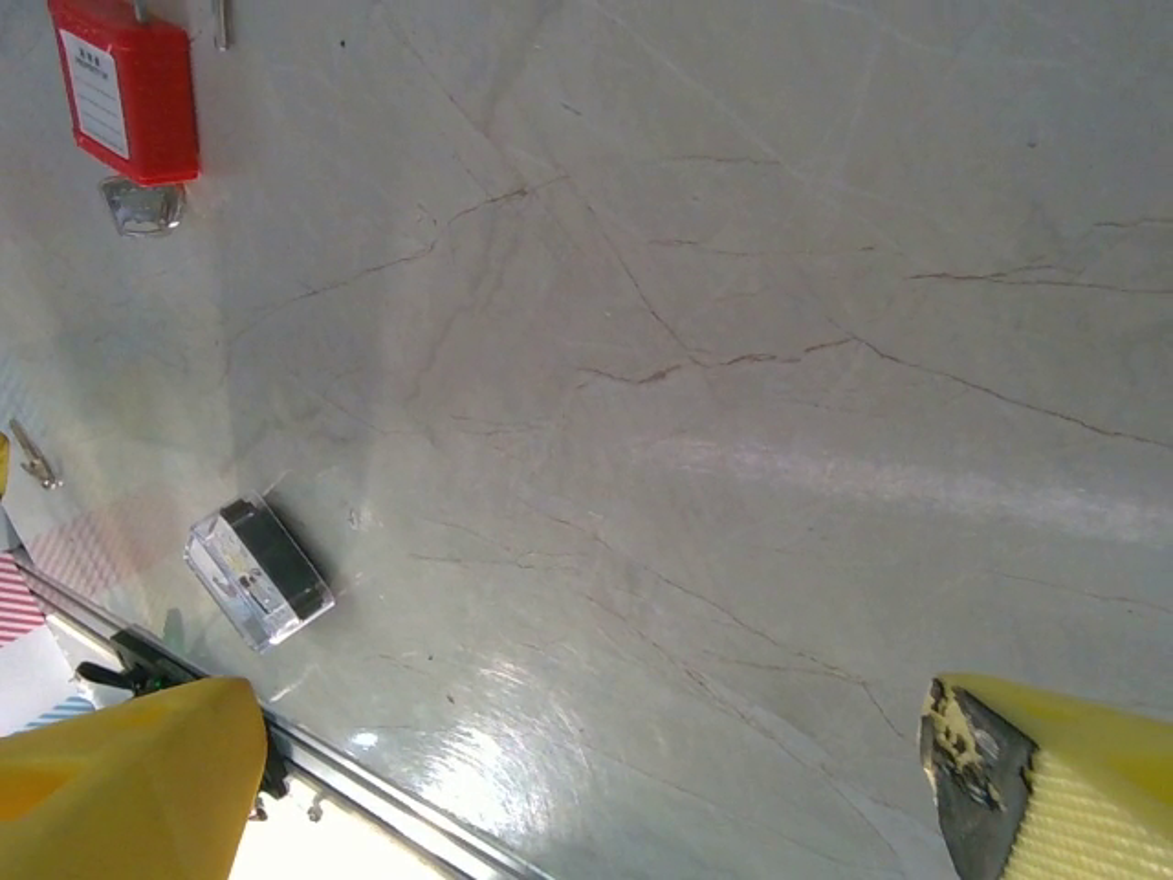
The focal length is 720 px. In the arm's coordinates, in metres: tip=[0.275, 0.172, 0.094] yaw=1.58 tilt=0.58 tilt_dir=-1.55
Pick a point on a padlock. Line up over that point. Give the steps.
Padlock: pixel (123, 92)
Spot straight below the gripper: (803, 455)
Gap right in the image ≈ -0.205 m
Gap up in the image ≈ 0.074 m
Image right, in the arm's axes = (cos(yaw), sin(yaw)) = (cos(1.58), sin(1.58)) = (-0.009, 1.000)
Image up, in the arm's axes = (-sin(yaw), cos(yaw)) = (-1.000, -0.009)
Move = gap right × image right + gap up × image up = -0.205 × (-0.009, 1.000) + 0.074 × (-1.000, -0.009) = (-0.072, -0.206) m
New position = tip + move = (0.275, 0.172) + (-0.072, -0.206) = (0.203, -0.034) m
Distance to move = √((-0.072)² + (-0.206)²) = 0.218 m
Lined up before the move (within 0.02 m)? 0.218 ≥ 0.02, so no
